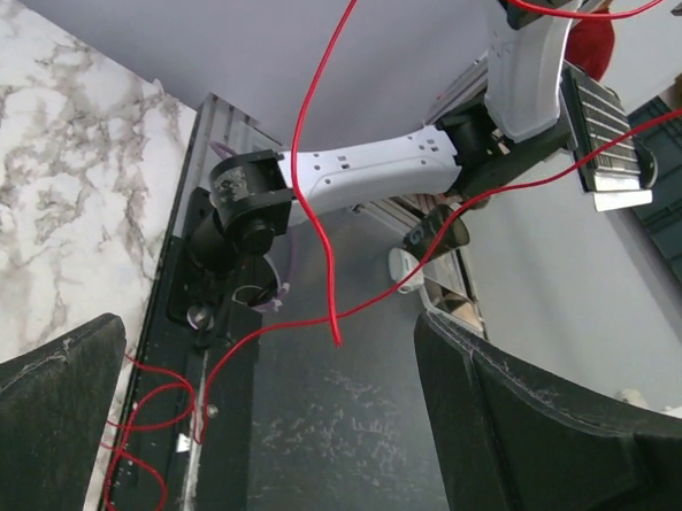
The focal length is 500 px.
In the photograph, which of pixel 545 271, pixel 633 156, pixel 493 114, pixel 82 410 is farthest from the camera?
pixel 545 271

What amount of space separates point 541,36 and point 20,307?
479mm

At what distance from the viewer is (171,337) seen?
1.580ft

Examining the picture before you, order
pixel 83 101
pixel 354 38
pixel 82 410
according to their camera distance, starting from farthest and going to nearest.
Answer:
pixel 354 38 → pixel 83 101 → pixel 82 410

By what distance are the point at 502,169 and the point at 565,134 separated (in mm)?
70

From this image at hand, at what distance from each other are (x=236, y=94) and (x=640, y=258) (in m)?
2.051

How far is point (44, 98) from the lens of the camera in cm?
52.9

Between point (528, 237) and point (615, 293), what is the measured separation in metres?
0.539

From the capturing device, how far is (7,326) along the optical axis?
37.7cm

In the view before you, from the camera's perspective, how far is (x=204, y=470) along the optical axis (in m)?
0.430

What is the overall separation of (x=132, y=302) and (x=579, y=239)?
2370 mm

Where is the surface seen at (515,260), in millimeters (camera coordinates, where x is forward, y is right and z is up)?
(2650, 892, -24)

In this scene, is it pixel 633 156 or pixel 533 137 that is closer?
pixel 533 137

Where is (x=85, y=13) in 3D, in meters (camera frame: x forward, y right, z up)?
(0.643, -0.345, 0.329)

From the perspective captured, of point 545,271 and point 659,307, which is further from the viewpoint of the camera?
point 545,271

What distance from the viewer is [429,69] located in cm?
74.9

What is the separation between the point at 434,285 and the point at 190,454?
21.98 inches

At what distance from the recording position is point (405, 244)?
906 mm

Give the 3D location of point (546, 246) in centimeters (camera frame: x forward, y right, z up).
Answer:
(255.0, 100.8, 4.5)

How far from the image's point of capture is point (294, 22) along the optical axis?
68.2 centimetres

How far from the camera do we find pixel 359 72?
746mm

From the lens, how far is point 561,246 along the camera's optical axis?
8.164 feet

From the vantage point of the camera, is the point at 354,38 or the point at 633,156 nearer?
the point at 354,38
